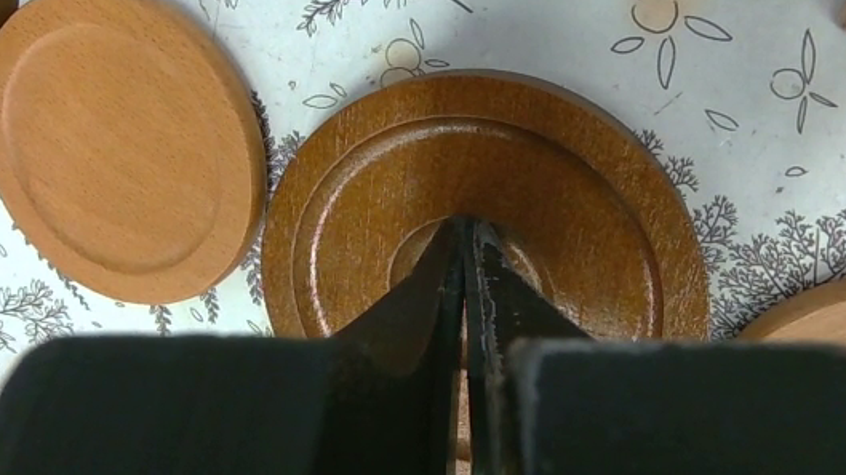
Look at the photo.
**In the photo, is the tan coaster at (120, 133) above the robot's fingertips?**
yes

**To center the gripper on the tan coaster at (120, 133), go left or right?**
left

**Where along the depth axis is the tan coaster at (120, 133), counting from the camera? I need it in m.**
about 0.167 m

